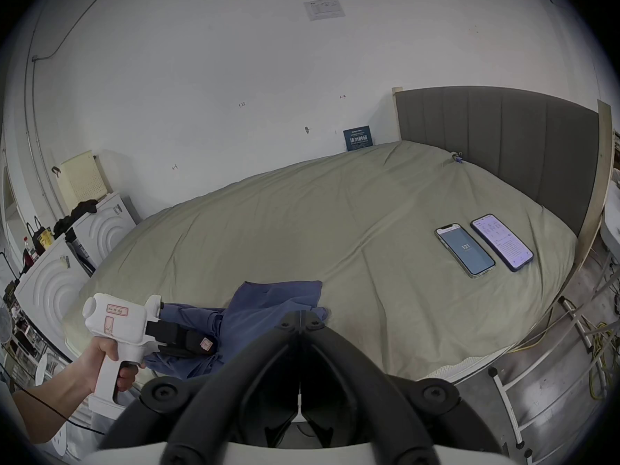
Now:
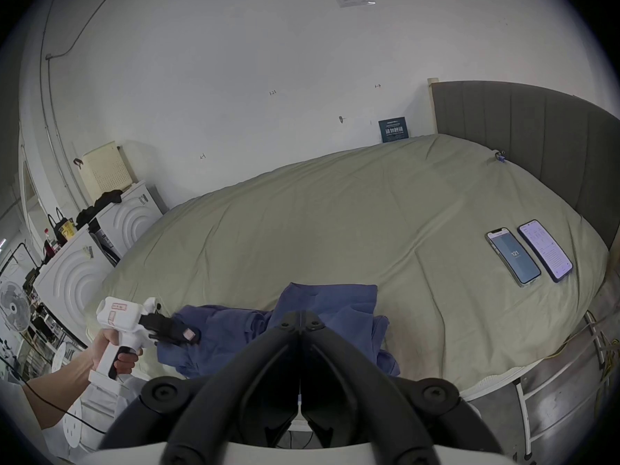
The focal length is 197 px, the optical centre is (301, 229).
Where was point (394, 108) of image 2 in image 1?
[359, 117]
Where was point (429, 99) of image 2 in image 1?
[393, 107]
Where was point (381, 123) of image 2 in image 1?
[345, 132]
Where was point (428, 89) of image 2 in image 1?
[392, 98]
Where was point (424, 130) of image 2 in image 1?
[388, 138]
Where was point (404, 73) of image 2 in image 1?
[369, 83]
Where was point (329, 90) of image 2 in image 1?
[296, 101]
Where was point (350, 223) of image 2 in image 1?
[304, 226]
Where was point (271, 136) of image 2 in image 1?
[240, 147]
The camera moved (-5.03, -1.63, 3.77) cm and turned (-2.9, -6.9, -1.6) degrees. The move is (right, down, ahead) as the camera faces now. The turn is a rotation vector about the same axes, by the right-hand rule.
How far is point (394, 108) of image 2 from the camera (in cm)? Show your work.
Match in image 1: (359, 117)
Lens distortion: too large to triangulate
Depth: about 96.0 cm
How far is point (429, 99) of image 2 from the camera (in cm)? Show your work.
Match in image 1: (393, 107)
Lens distortion: too large to triangulate
Depth: about 87.4 cm
